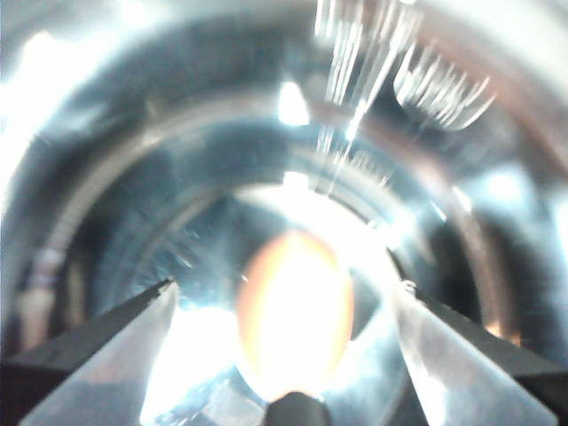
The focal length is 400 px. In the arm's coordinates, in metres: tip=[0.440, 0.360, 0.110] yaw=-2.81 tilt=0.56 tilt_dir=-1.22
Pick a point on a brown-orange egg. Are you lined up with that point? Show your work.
Brown-orange egg: at (295, 311)
Where the gripper would land: (290, 288)
Error right in the image ≈ 0.003 m
Error up in the image ≈ -0.010 m
Image right, in the arm's axes = (cos(yaw), sin(yaw)) = (cos(-2.81), sin(-2.81)) = (-0.946, -0.326)
Image up, in the arm's axes = (-sin(yaw), cos(yaw)) = (0.326, -0.946)
Move = error right * image right + error up * image up = 0.003 * (-0.946, -0.326) + (-0.010) * (0.326, -0.946) = (-0.006, 0.008) m
New position = tip + move = (0.440, 0.360) + (-0.006, 0.008) = (0.434, 0.368) m
Distance to move = sqrt((-0.006)^2 + 0.008^2) = 0.010 m
Lined up (within 0.02 m)? 0.010 < 0.02, so yes
